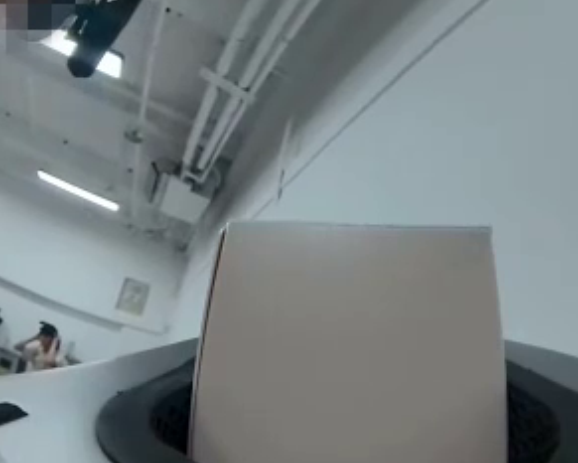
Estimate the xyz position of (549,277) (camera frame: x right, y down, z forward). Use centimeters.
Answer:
(38.6, 8.3, 35.4)

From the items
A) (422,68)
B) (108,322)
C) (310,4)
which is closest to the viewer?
(422,68)

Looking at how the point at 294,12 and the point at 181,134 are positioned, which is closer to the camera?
the point at 294,12

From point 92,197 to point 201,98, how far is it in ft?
7.67

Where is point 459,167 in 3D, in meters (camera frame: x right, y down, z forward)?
(0.374, -0.134, 0.580)

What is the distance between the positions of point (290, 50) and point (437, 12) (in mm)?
1707

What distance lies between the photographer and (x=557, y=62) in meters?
0.38

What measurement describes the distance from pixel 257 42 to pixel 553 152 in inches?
92.25

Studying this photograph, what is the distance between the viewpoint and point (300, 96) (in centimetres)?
215.8

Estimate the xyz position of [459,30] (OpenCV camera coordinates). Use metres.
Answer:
(0.491, -0.589, 0.670)

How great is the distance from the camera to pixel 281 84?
2681 mm

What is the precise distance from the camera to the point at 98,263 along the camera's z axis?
501.6 centimetres

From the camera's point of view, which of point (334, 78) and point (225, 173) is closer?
point (334, 78)

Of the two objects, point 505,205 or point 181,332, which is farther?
point 181,332

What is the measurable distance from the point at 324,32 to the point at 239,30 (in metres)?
0.99

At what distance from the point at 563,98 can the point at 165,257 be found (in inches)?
236.63

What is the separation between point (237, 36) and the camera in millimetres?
1443

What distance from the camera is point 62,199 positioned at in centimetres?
488.6

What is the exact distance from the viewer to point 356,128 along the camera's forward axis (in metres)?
1.09

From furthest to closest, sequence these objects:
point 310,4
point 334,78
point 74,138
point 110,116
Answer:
point 74,138, point 110,116, point 334,78, point 310,4

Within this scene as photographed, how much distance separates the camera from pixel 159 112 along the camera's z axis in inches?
121.39

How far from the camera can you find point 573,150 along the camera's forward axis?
0.34 meters

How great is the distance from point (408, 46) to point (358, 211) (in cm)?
63.2
